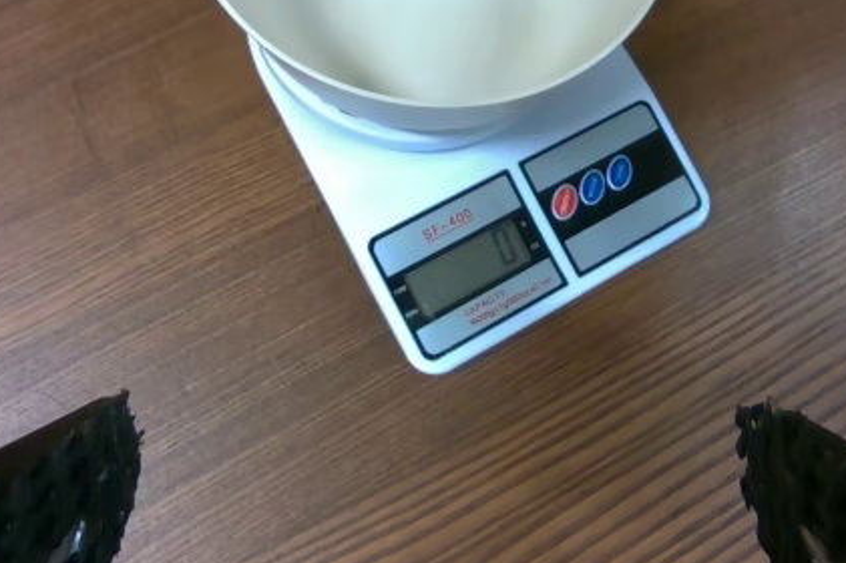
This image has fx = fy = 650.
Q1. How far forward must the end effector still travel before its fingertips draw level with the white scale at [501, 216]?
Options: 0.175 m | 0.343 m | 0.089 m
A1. 0.175 m

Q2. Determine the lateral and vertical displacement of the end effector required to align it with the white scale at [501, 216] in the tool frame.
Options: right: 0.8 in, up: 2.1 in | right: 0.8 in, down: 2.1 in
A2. right: 0.8 in, down: 2.1 in

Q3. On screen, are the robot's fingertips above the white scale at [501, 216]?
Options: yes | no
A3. no

